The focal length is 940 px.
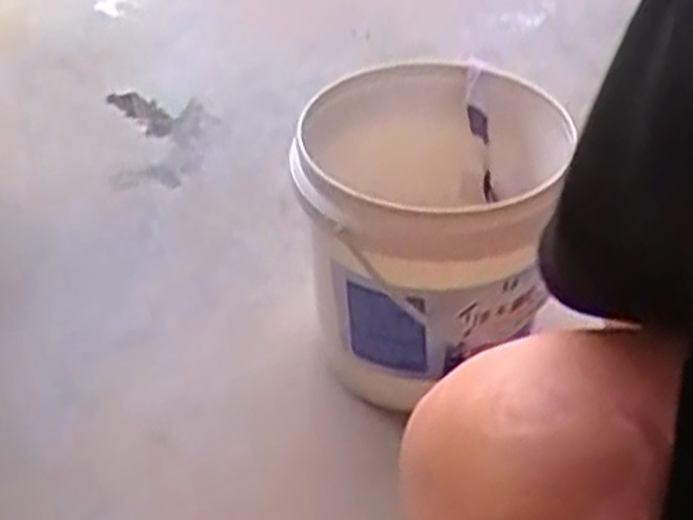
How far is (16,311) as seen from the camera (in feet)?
3.279

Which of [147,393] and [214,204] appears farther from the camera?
[214,204]

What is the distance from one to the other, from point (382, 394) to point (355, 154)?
0.257 m

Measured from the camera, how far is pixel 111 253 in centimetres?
104.5

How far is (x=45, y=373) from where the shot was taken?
2.983 ft

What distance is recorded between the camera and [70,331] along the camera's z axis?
3.190 ft

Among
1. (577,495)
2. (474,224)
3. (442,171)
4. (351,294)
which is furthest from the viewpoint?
(442,171)

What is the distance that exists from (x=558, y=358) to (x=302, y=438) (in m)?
0.611

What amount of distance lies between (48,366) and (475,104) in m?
0.505

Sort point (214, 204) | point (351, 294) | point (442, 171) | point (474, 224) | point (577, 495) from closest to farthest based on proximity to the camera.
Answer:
1. point (577, 495)
2. point (474, 224)
3. point (351, 294)
4. point (442, 171)
5. point (214, 204)

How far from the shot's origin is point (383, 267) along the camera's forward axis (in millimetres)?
819

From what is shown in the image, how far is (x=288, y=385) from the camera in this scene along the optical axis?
3.294 ft

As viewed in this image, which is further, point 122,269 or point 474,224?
point 122,269

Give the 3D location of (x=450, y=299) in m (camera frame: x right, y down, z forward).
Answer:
(0.093, 0.036, 0.846)

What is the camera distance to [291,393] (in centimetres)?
99.5

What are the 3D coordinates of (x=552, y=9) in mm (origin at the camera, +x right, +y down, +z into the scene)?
(346, -422, 1596)

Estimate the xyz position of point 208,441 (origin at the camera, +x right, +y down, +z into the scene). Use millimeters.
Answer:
(-139, 183, 947)

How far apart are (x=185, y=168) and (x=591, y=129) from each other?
3.309 feet

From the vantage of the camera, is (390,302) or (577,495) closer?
(577,495)

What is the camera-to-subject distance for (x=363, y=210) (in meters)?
0.810

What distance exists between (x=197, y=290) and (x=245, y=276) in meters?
0.057

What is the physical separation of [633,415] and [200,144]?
3.510 feet

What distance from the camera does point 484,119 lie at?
38.57 inches
